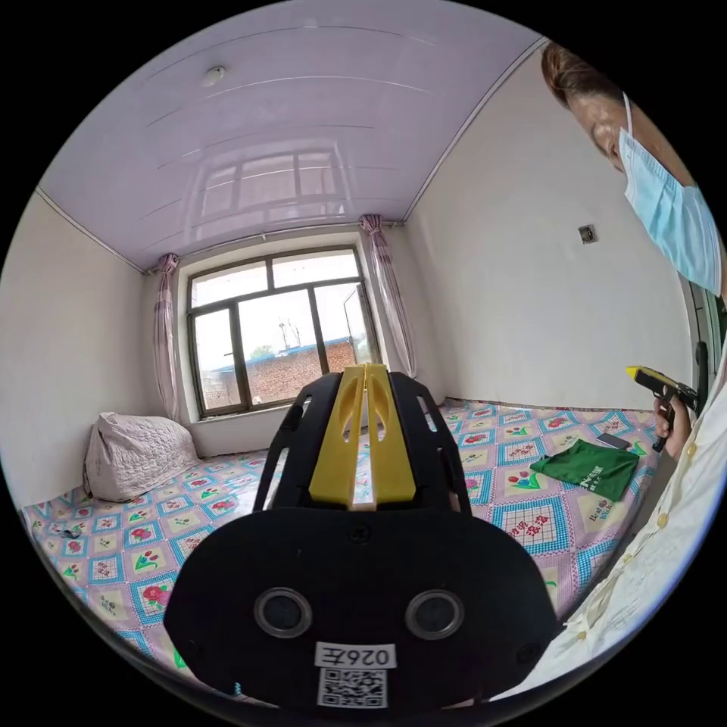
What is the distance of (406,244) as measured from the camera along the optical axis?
2.405 m

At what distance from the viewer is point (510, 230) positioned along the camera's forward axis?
1.127 m

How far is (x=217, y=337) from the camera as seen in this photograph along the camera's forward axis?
2.150 m

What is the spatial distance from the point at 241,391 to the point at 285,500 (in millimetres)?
2550

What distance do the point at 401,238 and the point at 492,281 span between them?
1.461 meters

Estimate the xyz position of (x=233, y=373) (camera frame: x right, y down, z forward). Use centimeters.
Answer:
(-155.4, 4.3, 218.2)

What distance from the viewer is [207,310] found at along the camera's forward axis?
6.897 feet

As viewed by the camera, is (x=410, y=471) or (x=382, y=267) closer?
(x=410, y=471)

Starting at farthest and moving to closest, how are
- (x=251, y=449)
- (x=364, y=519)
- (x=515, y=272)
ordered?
1. (x=251, y=449)
2. (x=515, y=272)
3. (x=364, y=519)

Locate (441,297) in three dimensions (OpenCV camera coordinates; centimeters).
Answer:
(79.1, -77.8, 214.8)

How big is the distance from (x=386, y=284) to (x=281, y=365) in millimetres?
1478

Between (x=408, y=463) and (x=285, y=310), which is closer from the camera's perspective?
(x=408, y=463)

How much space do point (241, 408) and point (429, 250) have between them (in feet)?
9.016

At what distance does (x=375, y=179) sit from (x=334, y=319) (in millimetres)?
1644

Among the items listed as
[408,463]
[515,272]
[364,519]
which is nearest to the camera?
[364,519]

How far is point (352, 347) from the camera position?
8.386 ft

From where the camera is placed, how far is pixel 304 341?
2.406 m

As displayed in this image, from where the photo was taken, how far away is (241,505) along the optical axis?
0.892 meters

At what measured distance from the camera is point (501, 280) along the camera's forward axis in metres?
1.373

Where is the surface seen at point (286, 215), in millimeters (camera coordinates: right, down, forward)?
(-875, -1661, 1840)

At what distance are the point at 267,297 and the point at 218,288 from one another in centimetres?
69.0

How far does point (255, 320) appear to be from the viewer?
7.446 ft

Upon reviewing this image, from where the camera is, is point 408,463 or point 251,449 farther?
point 251,449
